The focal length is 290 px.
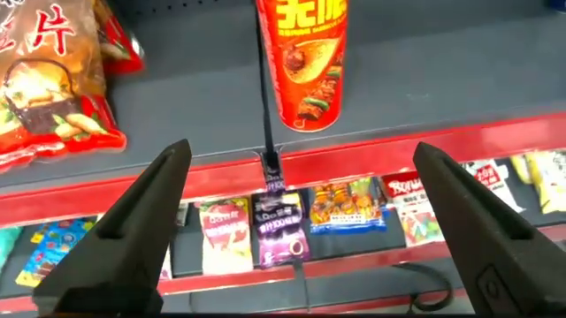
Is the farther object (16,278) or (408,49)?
(16,278)

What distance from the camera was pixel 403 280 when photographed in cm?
92.6

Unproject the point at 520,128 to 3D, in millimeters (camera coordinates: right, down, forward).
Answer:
(224, -32, 267)

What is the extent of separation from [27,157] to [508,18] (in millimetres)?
561

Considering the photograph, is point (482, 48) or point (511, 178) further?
point (511, 178)

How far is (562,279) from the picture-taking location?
0.219ft

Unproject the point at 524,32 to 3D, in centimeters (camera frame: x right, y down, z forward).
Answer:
(28.2, -15.1, 33.1)

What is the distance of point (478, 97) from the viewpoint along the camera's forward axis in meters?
0.284

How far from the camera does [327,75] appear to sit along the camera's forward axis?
231 millimetres

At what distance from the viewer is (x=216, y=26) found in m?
0.407

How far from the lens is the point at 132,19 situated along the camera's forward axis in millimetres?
442

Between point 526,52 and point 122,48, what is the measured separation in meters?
0.465

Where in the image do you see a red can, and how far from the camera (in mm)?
(304, 61), 217 mm

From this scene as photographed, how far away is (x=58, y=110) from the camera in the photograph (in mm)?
278

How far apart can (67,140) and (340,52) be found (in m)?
0.276

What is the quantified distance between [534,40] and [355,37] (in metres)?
0.196

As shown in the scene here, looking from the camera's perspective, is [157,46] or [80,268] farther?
[157,46]

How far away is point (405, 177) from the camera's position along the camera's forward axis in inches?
25.35
